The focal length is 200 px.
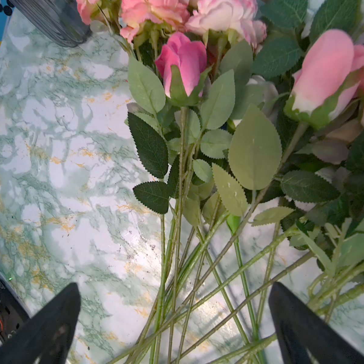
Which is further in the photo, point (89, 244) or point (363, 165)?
point (89, 244)

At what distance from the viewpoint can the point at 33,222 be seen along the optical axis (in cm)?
34.6

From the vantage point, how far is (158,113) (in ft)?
0.723

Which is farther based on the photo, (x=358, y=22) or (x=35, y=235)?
(x=35, y=235)

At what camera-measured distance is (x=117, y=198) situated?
0.994 feet

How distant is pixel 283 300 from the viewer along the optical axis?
82mm

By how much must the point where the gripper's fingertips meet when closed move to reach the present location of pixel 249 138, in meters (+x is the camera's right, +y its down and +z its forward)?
(0.066, -0.085, 0.091)

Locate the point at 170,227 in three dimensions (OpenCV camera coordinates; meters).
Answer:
(-0.014, 0.054, 0.265)

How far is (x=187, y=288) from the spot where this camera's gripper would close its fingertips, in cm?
19.5

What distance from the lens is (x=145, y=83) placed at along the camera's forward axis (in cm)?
20.5

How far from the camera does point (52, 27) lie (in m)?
0.293

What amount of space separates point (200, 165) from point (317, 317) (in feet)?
0.535

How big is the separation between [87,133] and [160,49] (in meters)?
0.171

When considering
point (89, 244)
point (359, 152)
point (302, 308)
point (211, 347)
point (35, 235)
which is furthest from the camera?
point (35, 235)

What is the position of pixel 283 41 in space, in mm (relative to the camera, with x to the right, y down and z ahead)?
(89, -117, 185)

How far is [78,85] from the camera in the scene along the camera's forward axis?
1.077 feet

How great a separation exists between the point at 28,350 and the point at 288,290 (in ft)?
0.319

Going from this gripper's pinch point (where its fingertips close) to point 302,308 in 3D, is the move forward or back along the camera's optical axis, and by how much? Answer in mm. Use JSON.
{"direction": "back", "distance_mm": 19}

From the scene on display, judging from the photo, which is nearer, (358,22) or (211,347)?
(358,22)

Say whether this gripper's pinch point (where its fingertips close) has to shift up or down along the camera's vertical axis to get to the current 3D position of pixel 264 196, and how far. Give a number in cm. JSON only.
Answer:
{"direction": "up", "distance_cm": 3.6}

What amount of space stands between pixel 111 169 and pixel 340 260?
0.281 metres

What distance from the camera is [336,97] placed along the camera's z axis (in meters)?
0.158

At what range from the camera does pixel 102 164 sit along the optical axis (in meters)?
0.311

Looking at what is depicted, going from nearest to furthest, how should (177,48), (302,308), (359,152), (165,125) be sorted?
(302,308)
(359,152)
(177,48)
(165,125)

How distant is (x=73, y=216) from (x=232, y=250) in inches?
9.87

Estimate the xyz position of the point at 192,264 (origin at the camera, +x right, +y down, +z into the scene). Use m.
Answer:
(0.013, 0.096, 0.257)

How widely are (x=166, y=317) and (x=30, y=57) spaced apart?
0.473 metres
